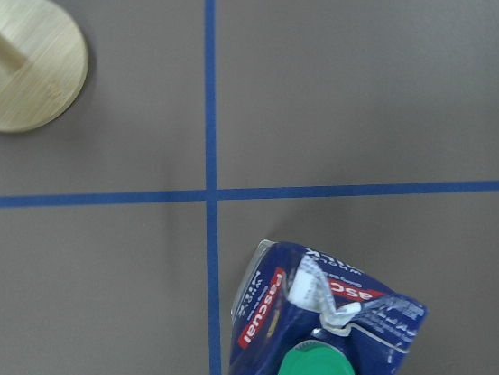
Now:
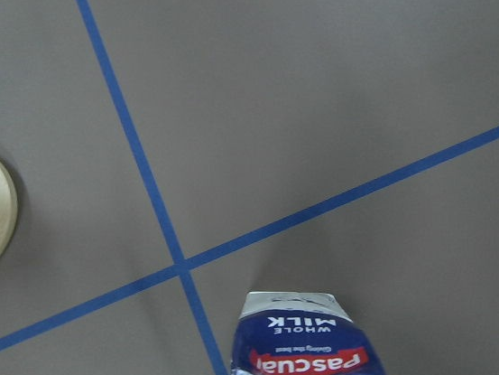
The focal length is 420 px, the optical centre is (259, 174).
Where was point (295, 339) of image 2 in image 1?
[330, 268]
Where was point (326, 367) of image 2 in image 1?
[357, 295]
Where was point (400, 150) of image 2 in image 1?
[440, 167]
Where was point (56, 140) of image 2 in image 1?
[140, 39]
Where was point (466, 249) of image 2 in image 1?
[466, 275]
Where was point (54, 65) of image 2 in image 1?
out of view
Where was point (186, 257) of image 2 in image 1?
[218, 187]
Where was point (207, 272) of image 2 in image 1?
[233, 207]
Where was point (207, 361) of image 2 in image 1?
[203, 285]
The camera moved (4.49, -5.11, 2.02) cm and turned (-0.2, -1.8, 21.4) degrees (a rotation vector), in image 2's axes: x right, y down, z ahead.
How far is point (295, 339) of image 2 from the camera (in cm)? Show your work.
Same point in image 1: (330, 268)
Lens distortion: small
Corrected for the turn = (330, 268) rotated by (0.2, 1.8, -21.4) degrees = (373, 232)
Parallax in y = 232 - 339 = -107 px
Pixels from centre = 232 - 174 = 58 px
Depth = (focal length * move down - pixels from centre * move ahead) / parallax = (420 * (-5.11) - 58 * 2.02) / (-107) = (-2146.2 - 117.16) / (-107) = -2263.36 / (-107) = 21.2 cm
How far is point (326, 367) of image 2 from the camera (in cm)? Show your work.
Same point in image 1: (357, 295)
Lens distortion: small
Corrected for the turn = (357, 295) rotated by (0.2, 1.8, -21.4) degrees = (408, 248)
Parallax in y = 248 - 367 = -119 px
Pixels from centre = 248 - 174 = 74 px
Depth = (focal length * move down - pixels from centre * move ahead) / parallax = (420 * (-5.11) - 74 * 2.02) / (-119) = (-2146.2 - 149.48) / (-119) = -2295.68 / (-119) = 19.3 cm
